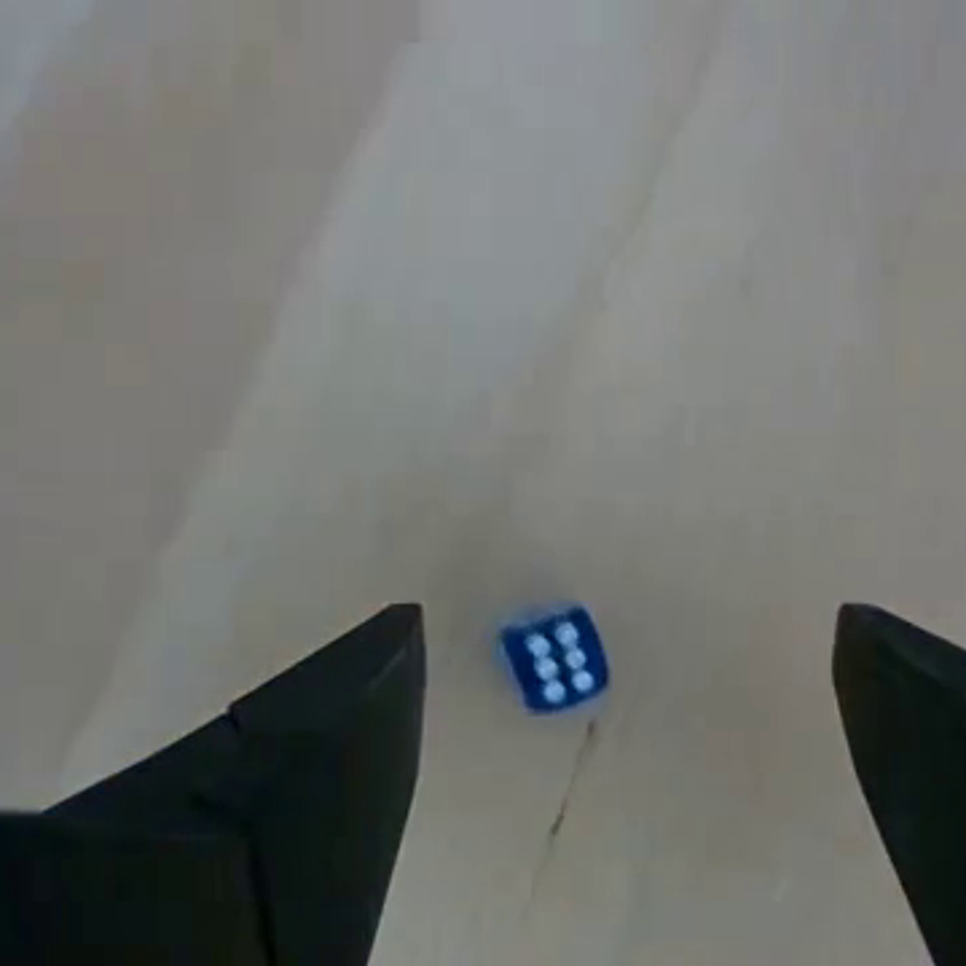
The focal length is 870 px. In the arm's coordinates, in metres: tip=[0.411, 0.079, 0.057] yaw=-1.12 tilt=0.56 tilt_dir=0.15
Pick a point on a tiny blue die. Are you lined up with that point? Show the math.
Tiny blue die: pixel (559, 661)
Where the gripper would land: (563, 648)
Offset right in the image ≈ -0.001 m
Offset up in the image ≈ -0.003 m
Image right, in the arm's axes = (cos(yaw), sin(yaw)) = (cos(-1.12), sin(-1.12)) = (0.436, -0.900)
Image up, in the arm's axes = (-sin(yaw), cos(yaw)) = (0.900, 0.436)
Move = offset right * image right + offset up * image up = -0.001 * (0.436, -0.900) + (-0.003) * (0.900, 0.436) = (-0.003, 0.000) m
Target = tip + move = (0.411, 0.079) + (-0.003, 0.000) = (0.408, 0.079) m
Length of the move = sqrt((-0.003)^2 + 0.000^2) = 0.003 m
Lined up (within 0.02 m)? 0.003 < 0.02, so yes
